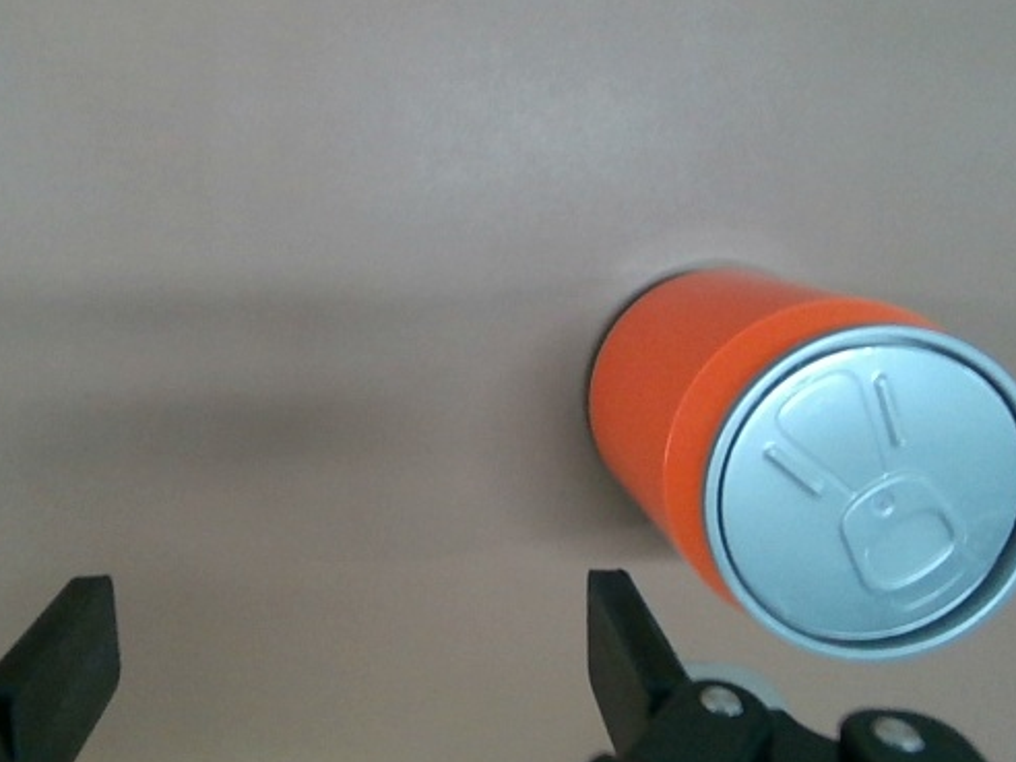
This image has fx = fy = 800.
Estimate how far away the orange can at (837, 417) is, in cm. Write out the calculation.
Real size ≈ 16.4 cm
Opposite edges: (729, 598), (903, 308)
Apparent size = √((903 − 729)² + (598 − 308)²) = 338 px
Distance = focal length × real size / apparent size = 800 × 16.4 / 338 = 38.8 cm
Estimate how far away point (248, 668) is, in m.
0.607
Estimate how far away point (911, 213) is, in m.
0.566
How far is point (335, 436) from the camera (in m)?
0.585
